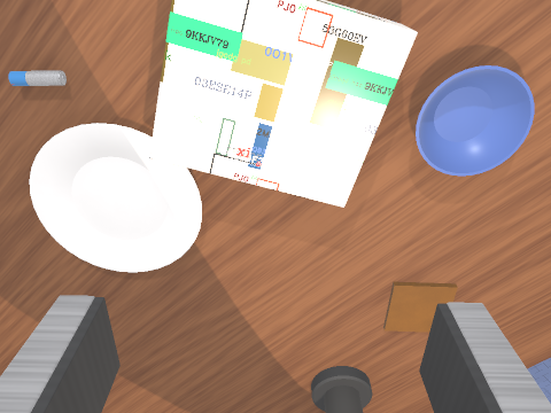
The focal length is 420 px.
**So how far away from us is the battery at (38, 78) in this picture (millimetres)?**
About 406 millimetres

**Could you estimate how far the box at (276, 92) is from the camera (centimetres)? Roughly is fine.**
About 37 centimetres

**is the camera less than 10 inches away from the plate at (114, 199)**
No

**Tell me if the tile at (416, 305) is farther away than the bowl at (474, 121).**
Yes

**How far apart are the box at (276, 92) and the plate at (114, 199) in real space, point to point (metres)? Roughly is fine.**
About 0.24 metres

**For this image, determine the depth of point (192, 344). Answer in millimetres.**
About 607 millimetres

